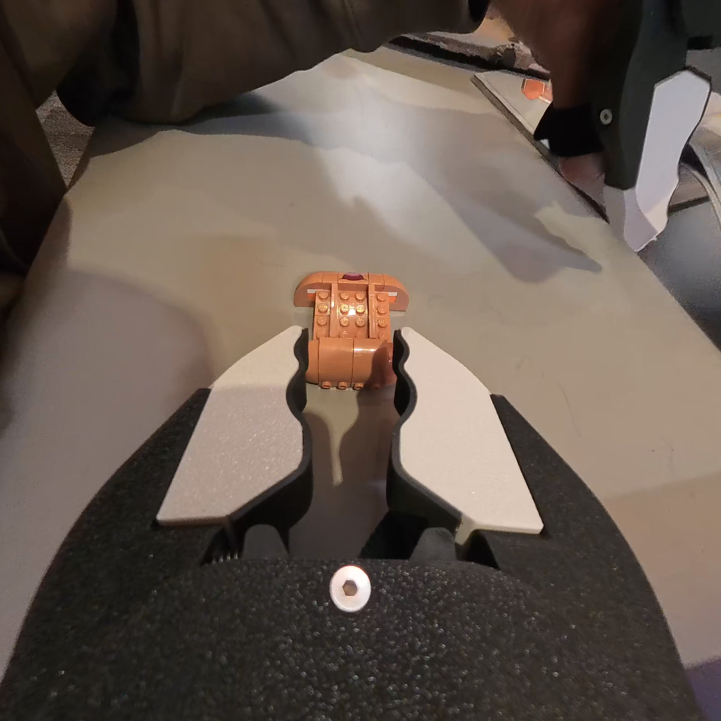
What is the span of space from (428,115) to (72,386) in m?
0.319

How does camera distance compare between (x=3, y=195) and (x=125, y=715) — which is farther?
(x=3, y=195)

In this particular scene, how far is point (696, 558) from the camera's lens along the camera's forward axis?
15.5 centimetres

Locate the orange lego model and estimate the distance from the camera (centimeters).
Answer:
[351,334], 16.9 centimeters

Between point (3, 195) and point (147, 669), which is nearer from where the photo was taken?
point (147, 669)

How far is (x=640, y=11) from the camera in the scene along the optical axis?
0.114m

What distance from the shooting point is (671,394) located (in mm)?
189

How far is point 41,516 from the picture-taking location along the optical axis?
137 mm

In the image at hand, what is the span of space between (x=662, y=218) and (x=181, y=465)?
0.778 feet

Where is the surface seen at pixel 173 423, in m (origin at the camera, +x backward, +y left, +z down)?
(-0.081, 0.046, 0.015)

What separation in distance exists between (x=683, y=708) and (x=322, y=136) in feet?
1.032

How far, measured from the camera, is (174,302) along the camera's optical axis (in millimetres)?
186

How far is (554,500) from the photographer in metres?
0.069

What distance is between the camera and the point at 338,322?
170mm

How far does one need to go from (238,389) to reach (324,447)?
0.253 ft

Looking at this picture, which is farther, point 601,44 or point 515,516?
point 601,44

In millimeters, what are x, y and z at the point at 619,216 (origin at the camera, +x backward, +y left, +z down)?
(-177, -132, -74)

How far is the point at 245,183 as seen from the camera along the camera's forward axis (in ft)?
0.755
